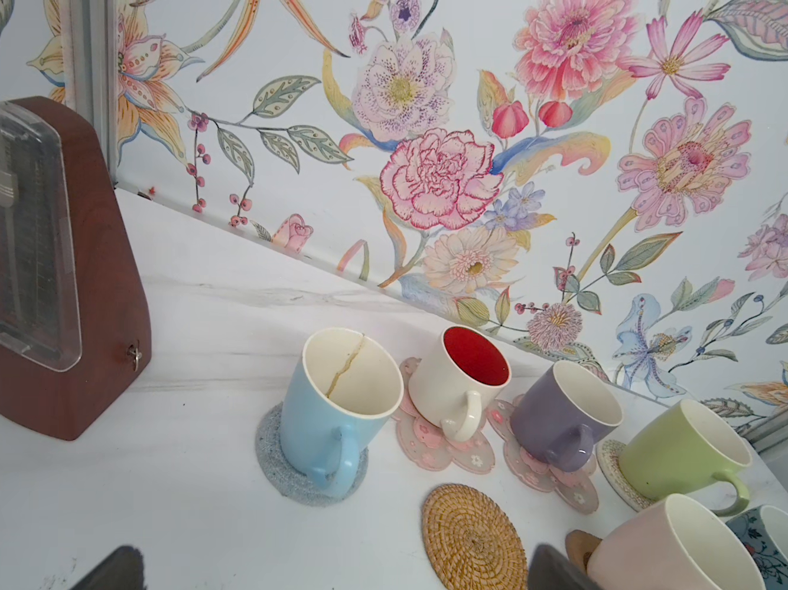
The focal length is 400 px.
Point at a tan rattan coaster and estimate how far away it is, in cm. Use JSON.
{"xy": [473, 549], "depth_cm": 35.8}
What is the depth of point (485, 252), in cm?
60.0
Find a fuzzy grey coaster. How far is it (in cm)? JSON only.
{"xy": [268, 450], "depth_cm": 34.9}
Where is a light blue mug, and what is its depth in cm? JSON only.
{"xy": [313, 422], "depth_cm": 29.1}
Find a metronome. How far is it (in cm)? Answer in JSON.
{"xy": [106, 343], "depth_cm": 29.4}
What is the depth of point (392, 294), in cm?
65.0
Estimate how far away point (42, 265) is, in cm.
23.3
